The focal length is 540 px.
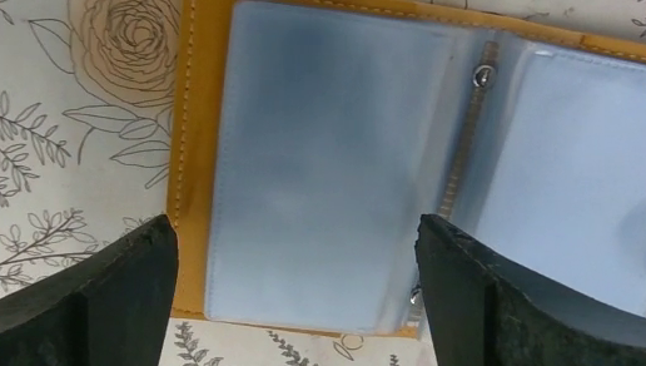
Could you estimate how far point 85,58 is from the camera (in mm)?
137

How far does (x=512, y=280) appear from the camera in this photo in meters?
0.10

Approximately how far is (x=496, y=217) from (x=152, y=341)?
94 mm

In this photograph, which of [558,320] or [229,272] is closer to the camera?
[558,320]

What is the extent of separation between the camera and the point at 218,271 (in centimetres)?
15.6

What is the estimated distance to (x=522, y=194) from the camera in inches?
5.75

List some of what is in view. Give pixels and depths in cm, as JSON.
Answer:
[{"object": "flat orange folding card holder", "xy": [194, 169], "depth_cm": 14.9}]

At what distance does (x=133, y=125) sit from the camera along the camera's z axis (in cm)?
14.5

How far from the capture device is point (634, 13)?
0.14 meters

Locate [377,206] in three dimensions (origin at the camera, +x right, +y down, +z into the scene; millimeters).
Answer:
(15, 6, 151)

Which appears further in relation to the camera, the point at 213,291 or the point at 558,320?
the point at 213,291

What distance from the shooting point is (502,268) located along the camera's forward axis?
0.344ft

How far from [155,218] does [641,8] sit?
140mm

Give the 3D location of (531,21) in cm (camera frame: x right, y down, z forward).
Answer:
(5.5, -4.2, 14.3)

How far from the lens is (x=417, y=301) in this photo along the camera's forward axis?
16.8 centimetres

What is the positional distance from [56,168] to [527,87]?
0.13m

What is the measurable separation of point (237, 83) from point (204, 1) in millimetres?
21
